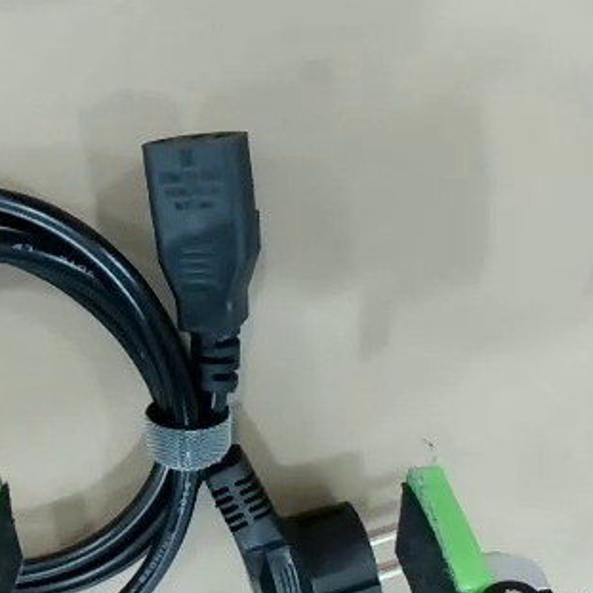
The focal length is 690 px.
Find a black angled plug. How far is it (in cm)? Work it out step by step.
Location: (315, 572)
Endpoints: (244, 562), (358, 517)
Size in pixels = √((358 − 244)² + (562 − 517)²) = 123 px
Physical size ≈ 3.4 cm
Distance = focal length × physical size / size in pixels = 690 × 3.4 / 123 = 19.1 cm
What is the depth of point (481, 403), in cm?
20.1
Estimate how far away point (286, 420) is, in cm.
19.3
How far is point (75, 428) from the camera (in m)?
0.185
